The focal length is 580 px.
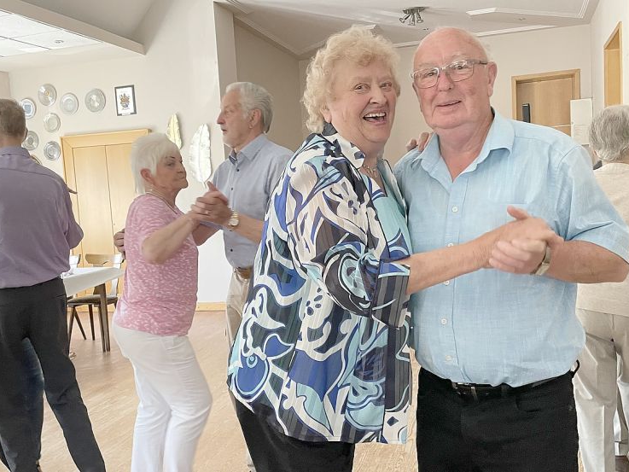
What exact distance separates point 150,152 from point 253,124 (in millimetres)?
708

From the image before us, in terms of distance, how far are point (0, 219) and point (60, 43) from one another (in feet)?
16.2

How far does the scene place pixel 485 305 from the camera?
135 centimetres

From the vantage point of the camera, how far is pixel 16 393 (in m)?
2.53

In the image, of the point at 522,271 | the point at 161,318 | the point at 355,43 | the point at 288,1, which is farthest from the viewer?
the point at 288,1

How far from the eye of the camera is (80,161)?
7.75 meters

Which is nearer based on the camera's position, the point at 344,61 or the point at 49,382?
the point at 344,61

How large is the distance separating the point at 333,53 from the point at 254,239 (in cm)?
99

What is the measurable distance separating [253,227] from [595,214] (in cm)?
127

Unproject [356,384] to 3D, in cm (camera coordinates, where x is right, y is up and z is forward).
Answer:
(9, -33, 130)

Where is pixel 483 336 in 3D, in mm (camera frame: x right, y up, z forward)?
(389, -232, 1351)

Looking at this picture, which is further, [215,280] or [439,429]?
[215,280]

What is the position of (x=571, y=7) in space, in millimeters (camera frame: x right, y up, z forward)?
(3424, 3054, 7863)

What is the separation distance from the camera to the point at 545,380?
1356mm

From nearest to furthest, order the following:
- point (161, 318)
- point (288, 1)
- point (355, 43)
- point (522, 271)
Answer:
point (522, 271), point (355, 43), point (161, 318), point (288, 1)

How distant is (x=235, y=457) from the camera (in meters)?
3.11

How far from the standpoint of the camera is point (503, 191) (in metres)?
1.34

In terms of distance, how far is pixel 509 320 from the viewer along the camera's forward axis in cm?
134

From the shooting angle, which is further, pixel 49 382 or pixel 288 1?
pixel 288 1

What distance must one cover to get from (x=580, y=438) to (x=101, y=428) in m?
2.75

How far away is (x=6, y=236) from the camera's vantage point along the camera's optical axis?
245 centimetres

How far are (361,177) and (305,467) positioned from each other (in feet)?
2.26

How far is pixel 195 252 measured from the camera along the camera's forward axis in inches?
92.3
